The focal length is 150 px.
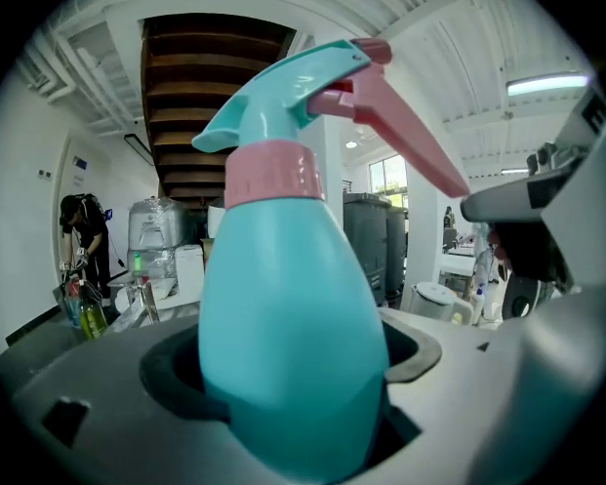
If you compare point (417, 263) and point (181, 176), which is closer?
point (417, 263)

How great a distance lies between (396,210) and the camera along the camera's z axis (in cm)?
131.7

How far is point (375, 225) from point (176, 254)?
130.3 centimetres

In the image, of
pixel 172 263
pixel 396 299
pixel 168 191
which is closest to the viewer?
pixel 172 263

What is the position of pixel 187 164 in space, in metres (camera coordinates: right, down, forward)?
(-1.381, -0.933, 1.367)

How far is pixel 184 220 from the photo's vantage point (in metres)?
1.117

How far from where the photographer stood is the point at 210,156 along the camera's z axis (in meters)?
1.472

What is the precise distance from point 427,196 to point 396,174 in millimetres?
5956

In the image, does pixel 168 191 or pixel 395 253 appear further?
pixel 168 191

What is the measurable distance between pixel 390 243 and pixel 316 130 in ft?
4.008

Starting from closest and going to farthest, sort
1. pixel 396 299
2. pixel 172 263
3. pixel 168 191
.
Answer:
pixel 172 263 → pixel 396 299 → pixel 168 191

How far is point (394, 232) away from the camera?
133.7cm

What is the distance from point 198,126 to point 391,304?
2742 millimetres

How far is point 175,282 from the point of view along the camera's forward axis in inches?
32.87

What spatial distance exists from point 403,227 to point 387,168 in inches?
237.12

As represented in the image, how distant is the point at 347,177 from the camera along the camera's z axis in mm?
6870

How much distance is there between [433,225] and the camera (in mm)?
865

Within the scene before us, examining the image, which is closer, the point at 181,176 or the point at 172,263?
the point at 172,263

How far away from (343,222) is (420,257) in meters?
0.697

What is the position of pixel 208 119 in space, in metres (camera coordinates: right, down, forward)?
(-0.938, -1.218, 1.041)

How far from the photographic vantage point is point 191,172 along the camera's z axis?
156.5cm

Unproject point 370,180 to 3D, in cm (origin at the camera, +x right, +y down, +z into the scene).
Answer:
(323.7, -299.5, 638.0)

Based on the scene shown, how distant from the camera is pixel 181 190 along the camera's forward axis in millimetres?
1684
